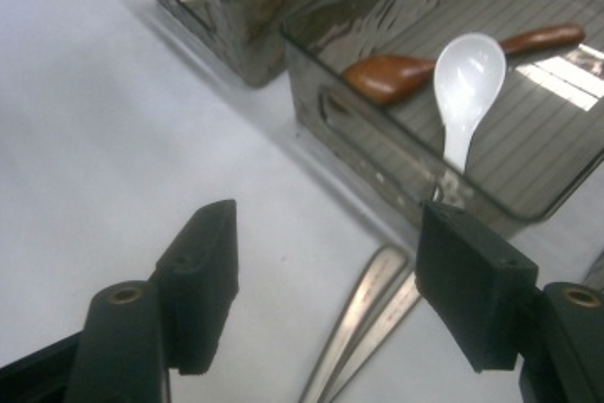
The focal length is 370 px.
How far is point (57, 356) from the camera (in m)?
0.061
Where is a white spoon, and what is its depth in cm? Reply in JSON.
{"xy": [468, 73], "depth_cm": 23.2}
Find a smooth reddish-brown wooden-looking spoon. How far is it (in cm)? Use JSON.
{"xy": [385, 76], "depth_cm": 23.9}
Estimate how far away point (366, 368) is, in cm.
18.9
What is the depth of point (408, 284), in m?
0.203
